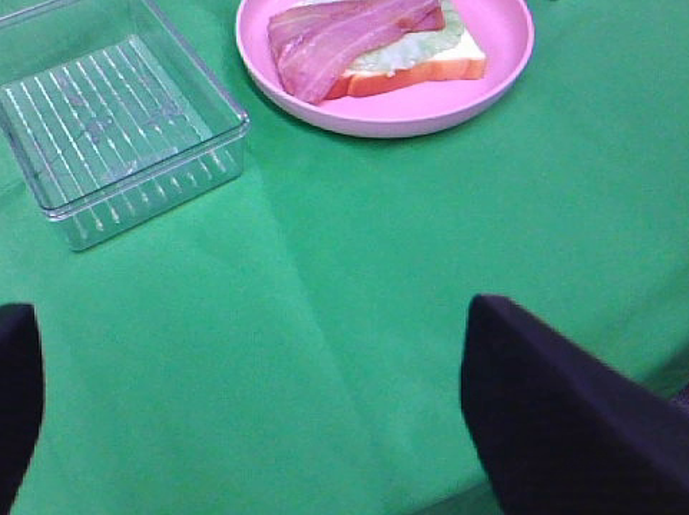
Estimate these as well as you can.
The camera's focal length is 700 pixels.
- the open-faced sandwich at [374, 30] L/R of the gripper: right
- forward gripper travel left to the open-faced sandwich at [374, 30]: 0.401m
